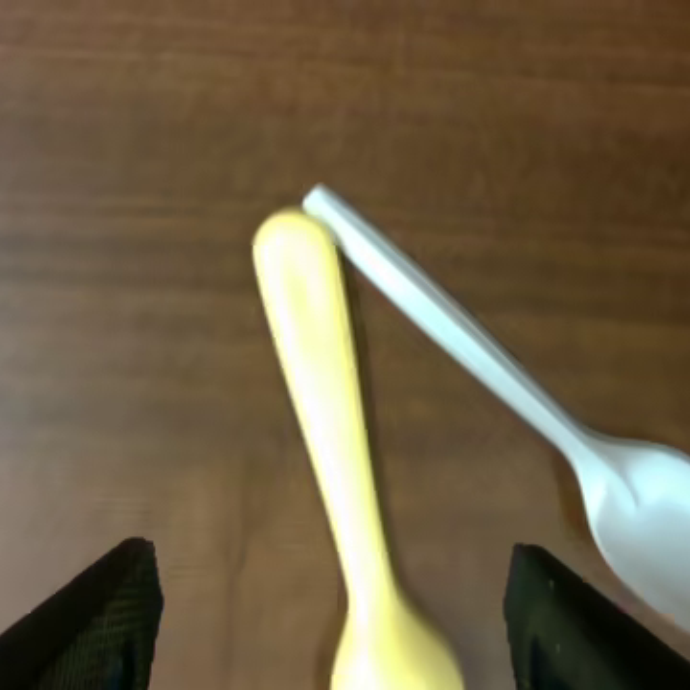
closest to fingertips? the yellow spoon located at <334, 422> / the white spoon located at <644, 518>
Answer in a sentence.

Comparing the yellow spoon located at <334, 422> with the white spoon located at <644, 518>, the fingertips are nearer to the yellow spoon.

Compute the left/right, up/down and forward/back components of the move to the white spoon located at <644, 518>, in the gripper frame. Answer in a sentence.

Go 8.5 cm to the right, 4.2 cm down and 6.2 cm forward.

